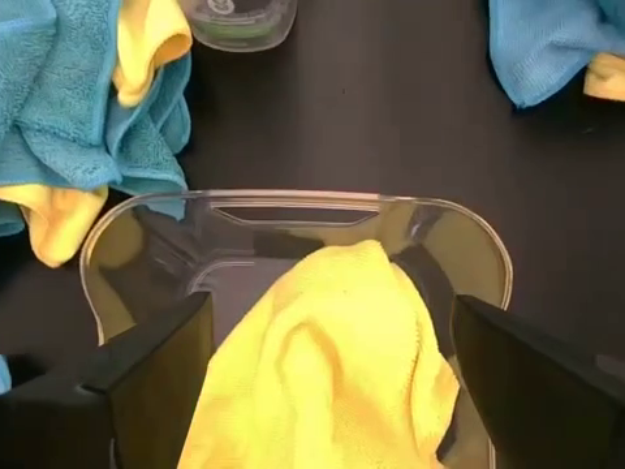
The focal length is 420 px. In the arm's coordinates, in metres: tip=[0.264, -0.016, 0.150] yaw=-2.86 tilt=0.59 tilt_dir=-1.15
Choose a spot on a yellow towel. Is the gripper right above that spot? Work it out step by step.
Yellow towel: at (327, 352)
Where the gripper would land: (338, 320)
Offset right in the picture ≈ -0.006 m
Offset up in the picture ≈ -0.014 m
Picture right, in the arm's axes = (cos(yaw), sin(yaw)) = (cos(-2.86), sin(-2.86)) = (-0.961, -0.278)
Picture up, in the arm's axes = (-sin(yaw), cos(yaw)) = (0.278, -0.961)
Move = offset right × picture right + offset up × picture up = -0.006 × (-0.961, -0.278) + (-0.014) × (0.278, -0.961) = (0.002, 0.015) m
New position = tip + move = (0.264, -0.016) + (0.002, 0.015) = (0.266, -0.001) m
Length of the move = √(0.002² + 0.015²) = 0.015 m
Lined up (within 0.02 m)? 0.015 < 0.02, so yes
